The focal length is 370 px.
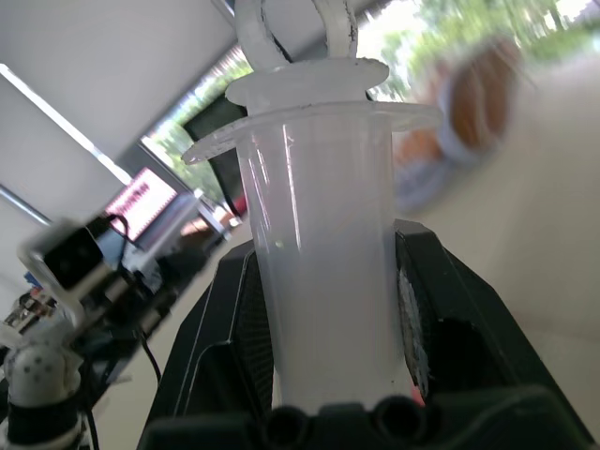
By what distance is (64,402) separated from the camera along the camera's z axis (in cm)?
30.4

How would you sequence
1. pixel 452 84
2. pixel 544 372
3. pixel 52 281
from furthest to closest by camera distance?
pixel 452 84 → pixel 52 281 → pixel 544 372

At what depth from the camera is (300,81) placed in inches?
3.00

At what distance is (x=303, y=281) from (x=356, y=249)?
1.3 cm

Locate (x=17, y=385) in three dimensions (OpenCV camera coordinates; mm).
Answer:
(-219, 127, 289)

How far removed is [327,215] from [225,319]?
0.029 metres

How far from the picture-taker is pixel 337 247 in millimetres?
78

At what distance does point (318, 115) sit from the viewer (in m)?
0.073

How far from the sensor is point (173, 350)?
2.45 inches

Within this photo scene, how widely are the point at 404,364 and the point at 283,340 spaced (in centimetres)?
2.9

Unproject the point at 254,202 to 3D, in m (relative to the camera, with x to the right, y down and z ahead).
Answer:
(-0.009, -0.005, 0.081)

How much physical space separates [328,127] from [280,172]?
0.52 inches

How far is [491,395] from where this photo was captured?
6.1cm

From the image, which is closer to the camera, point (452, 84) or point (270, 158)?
point (270, 158)

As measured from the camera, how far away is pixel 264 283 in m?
0.083

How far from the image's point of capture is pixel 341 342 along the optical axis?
0.269 feet

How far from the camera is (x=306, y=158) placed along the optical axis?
0.245ft

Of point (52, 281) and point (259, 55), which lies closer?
point (259, 55)

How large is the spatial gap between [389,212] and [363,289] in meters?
0.018

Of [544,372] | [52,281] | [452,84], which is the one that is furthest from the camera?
[452,84]

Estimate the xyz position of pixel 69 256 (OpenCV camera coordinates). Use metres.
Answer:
(-0.165, 0.023, 0.269)

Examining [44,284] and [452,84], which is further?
[452,84]
